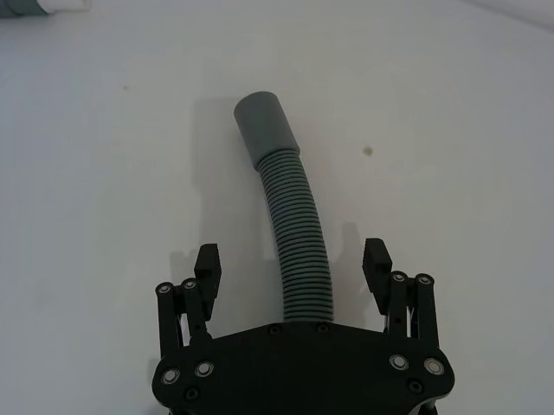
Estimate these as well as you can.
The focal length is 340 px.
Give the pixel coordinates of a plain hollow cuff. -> (264, 125)
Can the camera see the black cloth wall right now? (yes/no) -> No.
